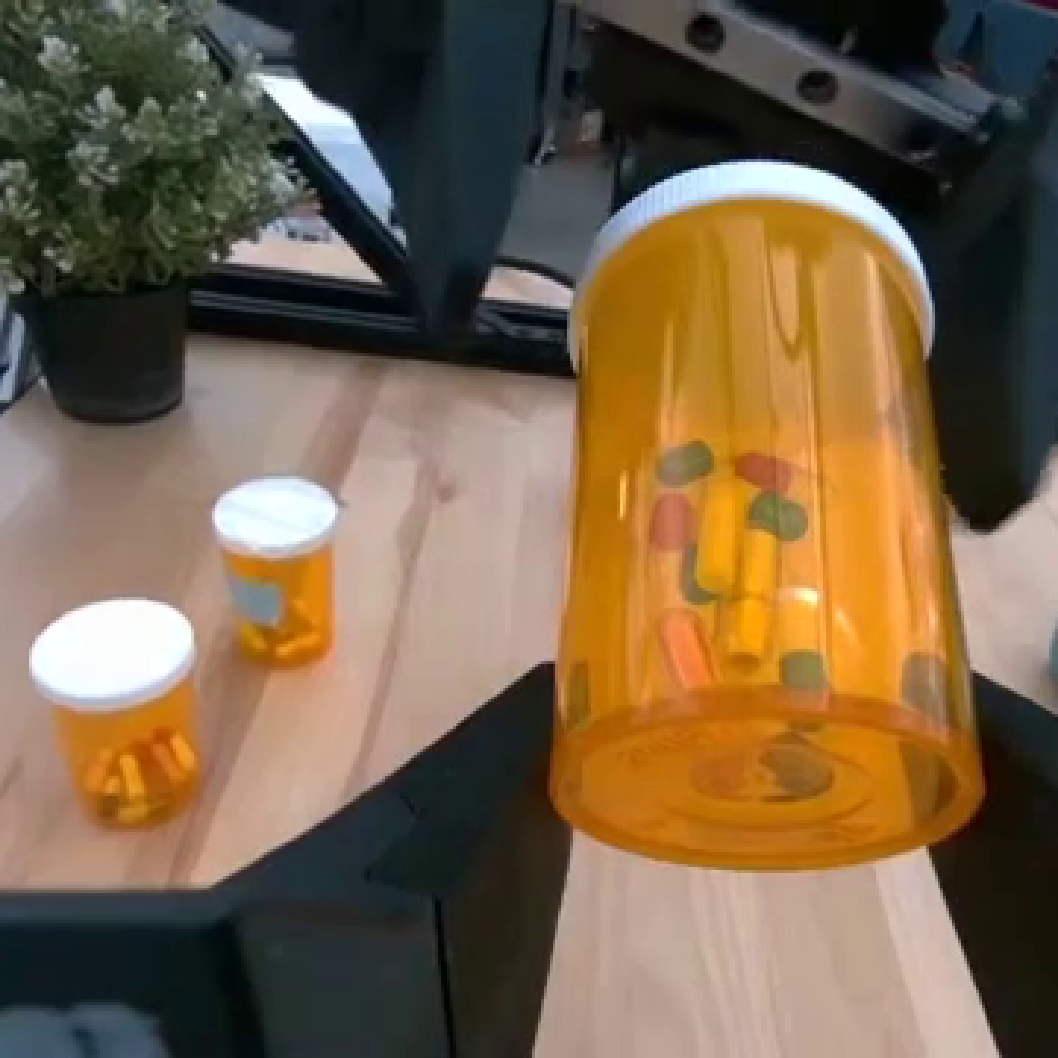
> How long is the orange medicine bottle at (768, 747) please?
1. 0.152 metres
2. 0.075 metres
2. 0.075 metres
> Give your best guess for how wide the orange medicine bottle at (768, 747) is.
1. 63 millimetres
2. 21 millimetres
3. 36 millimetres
3. 36 millimetres
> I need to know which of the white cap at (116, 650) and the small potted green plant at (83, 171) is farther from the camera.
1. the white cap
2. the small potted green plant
2. the small potted green plant
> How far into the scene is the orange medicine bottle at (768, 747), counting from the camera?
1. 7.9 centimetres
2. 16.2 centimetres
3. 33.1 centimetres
1. 7.9 centimetres
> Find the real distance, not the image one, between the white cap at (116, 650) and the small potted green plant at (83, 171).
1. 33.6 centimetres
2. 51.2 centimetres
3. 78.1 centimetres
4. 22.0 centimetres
4. 22.0 centimetres
